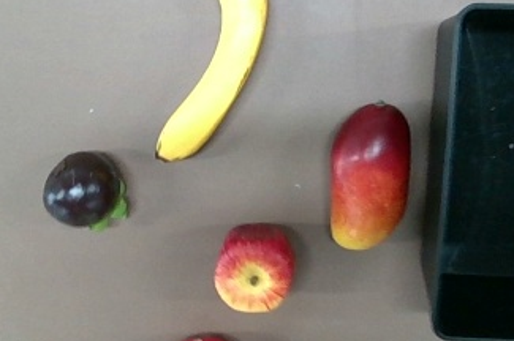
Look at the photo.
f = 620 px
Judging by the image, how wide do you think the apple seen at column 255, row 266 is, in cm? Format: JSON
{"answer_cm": 6.3}
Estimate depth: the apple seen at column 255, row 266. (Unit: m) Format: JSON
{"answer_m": 0.479}
